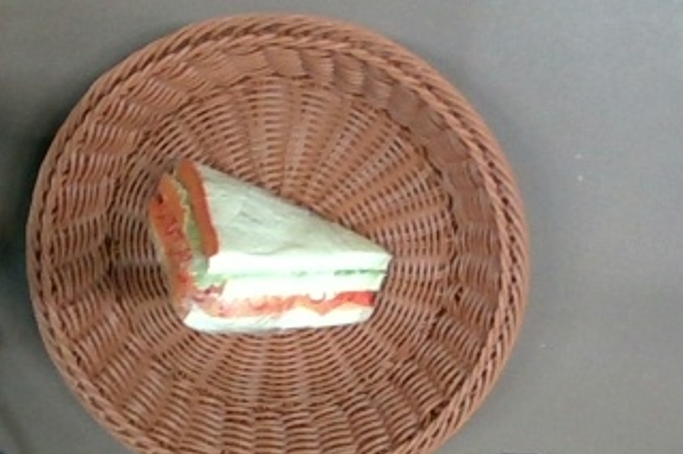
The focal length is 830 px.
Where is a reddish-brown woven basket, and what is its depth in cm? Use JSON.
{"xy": [309, 108], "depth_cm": 50.3}
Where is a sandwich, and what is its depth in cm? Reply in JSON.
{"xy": [253, 262], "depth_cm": 41.5}
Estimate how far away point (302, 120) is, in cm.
50.5
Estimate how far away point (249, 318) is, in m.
0.43
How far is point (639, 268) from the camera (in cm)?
53.6
